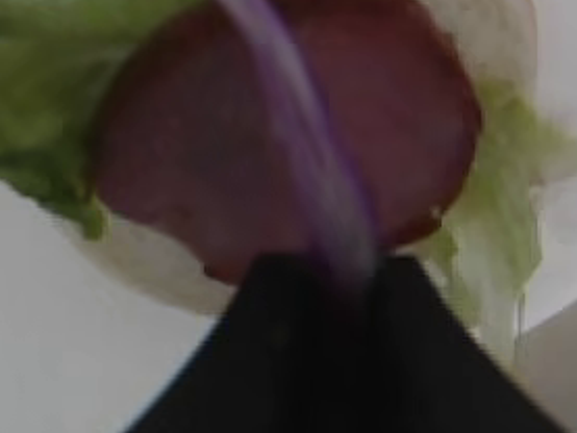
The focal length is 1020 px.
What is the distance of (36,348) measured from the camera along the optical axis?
213 millimetres

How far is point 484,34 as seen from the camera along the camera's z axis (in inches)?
6.51

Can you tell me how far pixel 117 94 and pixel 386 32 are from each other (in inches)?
1.58

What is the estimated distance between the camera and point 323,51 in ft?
0.47

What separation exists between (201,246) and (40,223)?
0.139 ft

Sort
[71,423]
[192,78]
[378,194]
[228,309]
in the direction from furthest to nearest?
[71,423] > [378,194] > [192,78] > [228,309]

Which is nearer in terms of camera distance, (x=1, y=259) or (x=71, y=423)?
(x=1, y=259)

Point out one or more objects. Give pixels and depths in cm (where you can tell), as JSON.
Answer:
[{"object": "pink meat patty", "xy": [392, 111], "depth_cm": 15.0}, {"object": "cabbage", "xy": [278, 92]}]

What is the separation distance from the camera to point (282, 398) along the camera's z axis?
0.09 m

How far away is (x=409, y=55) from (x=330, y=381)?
5.0 cm

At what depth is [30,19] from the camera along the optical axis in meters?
0.14

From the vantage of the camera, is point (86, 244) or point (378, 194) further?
point (86, 244)

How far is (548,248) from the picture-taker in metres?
0.21

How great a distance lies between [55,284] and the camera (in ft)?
0.67

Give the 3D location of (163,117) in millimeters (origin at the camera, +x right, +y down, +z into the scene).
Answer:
(-18, -14, 147)

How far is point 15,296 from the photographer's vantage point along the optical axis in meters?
0.21

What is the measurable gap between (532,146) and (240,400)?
101mm

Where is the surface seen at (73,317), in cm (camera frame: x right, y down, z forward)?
(-4.3, 2.0, 21.0)
